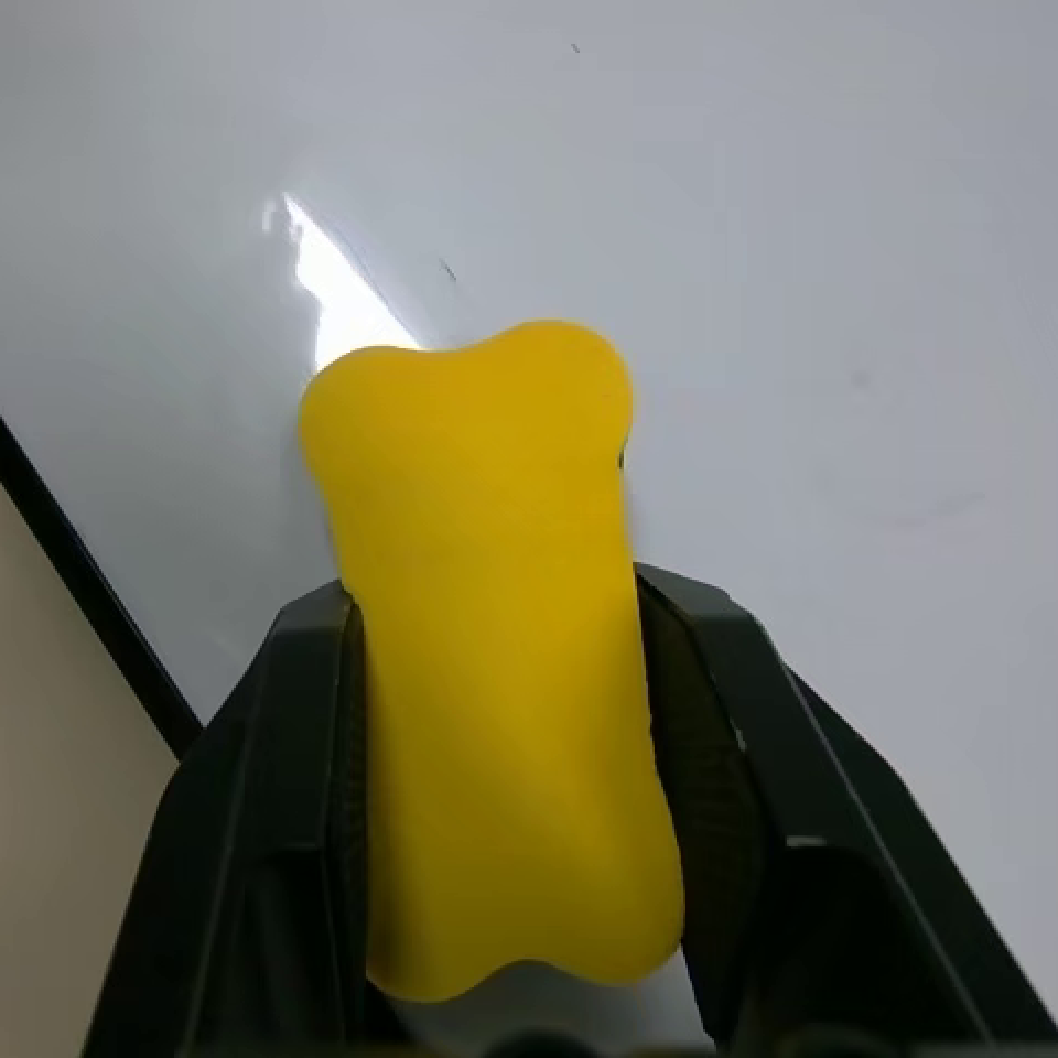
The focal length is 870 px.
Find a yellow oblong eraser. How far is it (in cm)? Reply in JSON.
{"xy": [521, 838], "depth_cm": 8.0}
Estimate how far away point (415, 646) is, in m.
0.086
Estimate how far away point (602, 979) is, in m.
0.079
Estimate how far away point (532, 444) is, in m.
0.091
